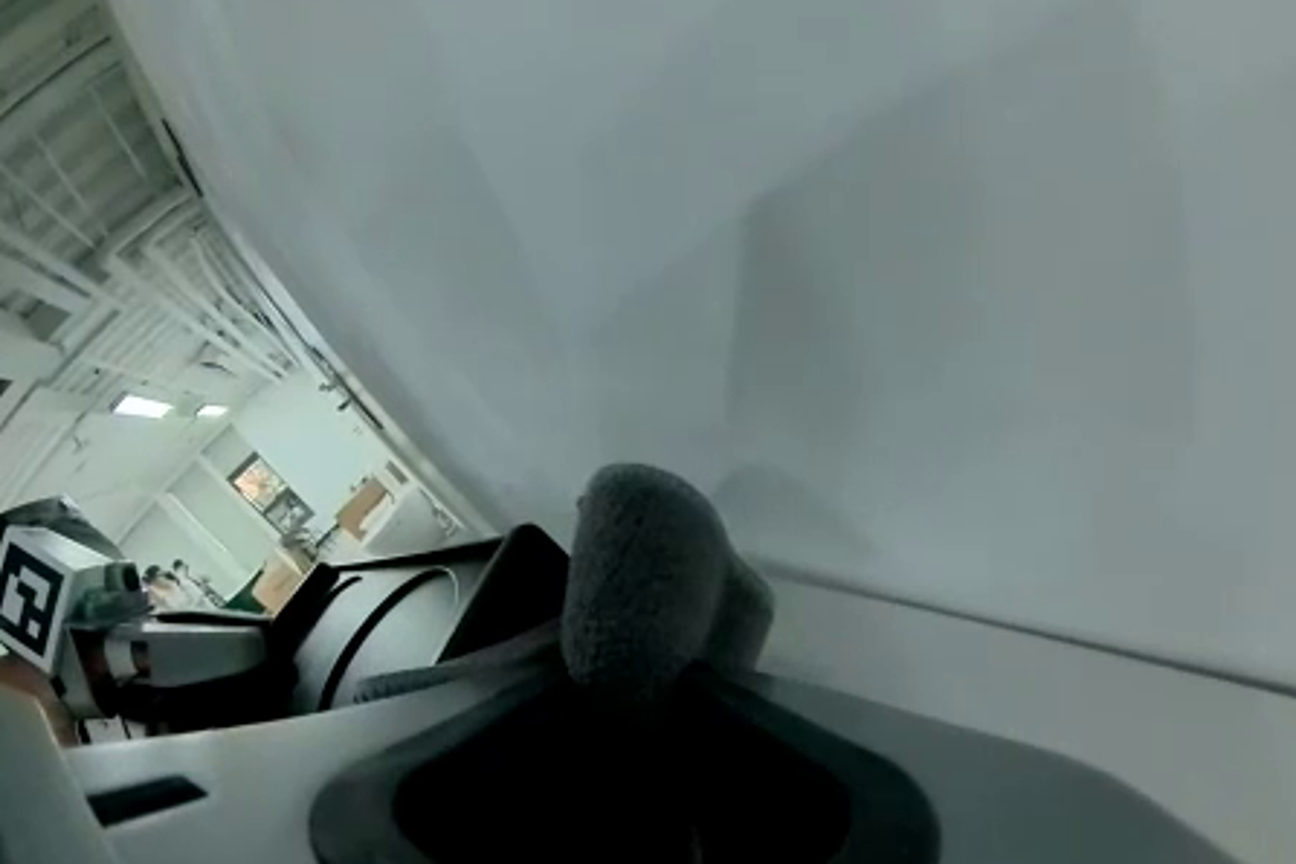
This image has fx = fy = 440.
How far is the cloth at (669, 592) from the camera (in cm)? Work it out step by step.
Actual size ≈ 5.0 cm
Edges: (662, 691), (678, 480)
Size in pixels = √((678 − 662)² + (691 − 480)²) = 212 px
Distance from the camera = focal length × actual size ÷ size in pixels = 440 × 5.0 ÷ 212 = 10.4 cm
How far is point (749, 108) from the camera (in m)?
0.074
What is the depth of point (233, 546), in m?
4.902
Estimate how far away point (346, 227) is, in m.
0.253
